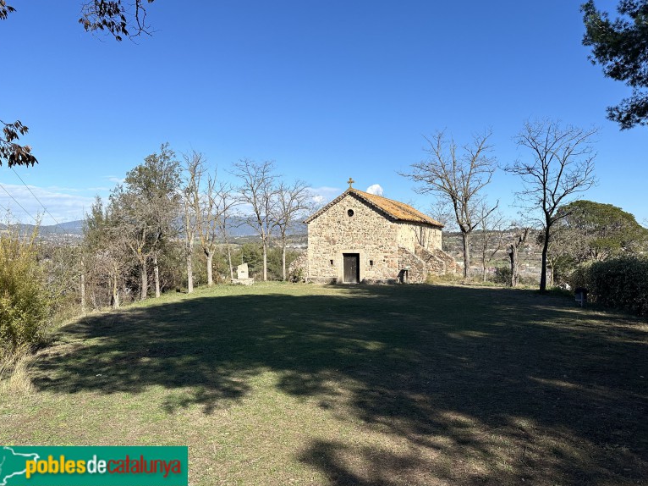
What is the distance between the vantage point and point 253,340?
9.22 metres

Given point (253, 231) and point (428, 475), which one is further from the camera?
point (253, 231)

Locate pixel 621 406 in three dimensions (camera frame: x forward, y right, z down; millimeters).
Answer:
(5103, 3677, 2024)

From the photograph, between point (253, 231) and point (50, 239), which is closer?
point (50, 239)

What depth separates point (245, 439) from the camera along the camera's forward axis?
4415mm

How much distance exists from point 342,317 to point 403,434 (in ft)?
26.4

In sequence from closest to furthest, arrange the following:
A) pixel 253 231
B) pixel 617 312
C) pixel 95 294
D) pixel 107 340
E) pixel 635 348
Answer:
pixel 635 348, pixel 107 340, pixel 617 312, pixel 95 294, pixel 253 231

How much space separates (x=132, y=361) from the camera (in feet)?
25.1

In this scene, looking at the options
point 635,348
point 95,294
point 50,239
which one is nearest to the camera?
point 635,348

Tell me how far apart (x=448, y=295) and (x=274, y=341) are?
1139 centimetres

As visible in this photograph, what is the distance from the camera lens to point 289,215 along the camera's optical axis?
3334cm

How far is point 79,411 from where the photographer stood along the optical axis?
17.1 ft

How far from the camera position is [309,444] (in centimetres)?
428

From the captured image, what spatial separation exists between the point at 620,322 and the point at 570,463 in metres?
9.11

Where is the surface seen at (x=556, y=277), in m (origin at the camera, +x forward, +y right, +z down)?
(31.49, 17.74, 2.62)

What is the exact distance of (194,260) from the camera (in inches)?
1321

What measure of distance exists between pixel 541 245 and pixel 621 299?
19.8 m

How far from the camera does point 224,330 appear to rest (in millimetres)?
10516

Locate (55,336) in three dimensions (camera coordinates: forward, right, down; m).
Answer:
(10.19, -6.60, 2.30)

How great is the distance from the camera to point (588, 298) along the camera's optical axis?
1606cm

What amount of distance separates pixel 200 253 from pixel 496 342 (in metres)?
31.0

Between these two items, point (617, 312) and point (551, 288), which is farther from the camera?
point (551, 288)

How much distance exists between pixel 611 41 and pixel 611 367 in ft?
22.3
